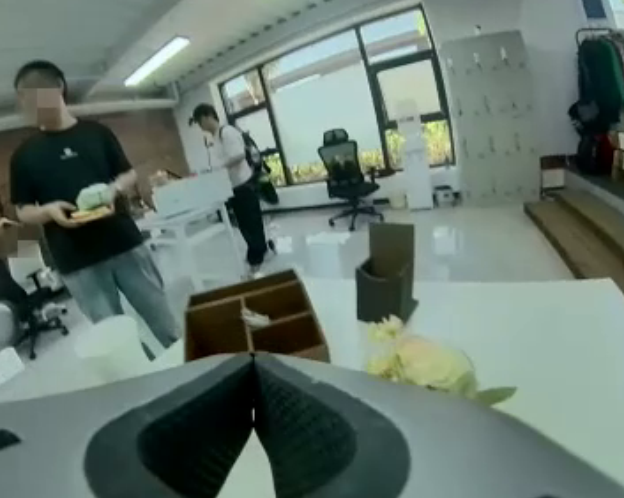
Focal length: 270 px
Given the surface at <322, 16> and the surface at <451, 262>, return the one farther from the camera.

the surface at <322, 16>

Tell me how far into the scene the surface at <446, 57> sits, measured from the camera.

2.32 metres

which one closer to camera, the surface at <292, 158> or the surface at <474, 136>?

the surface at <474, 136>

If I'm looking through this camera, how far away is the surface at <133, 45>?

1.89 metres

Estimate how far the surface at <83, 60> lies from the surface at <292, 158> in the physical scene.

3.30 metres

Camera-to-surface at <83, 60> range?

1.94 metres

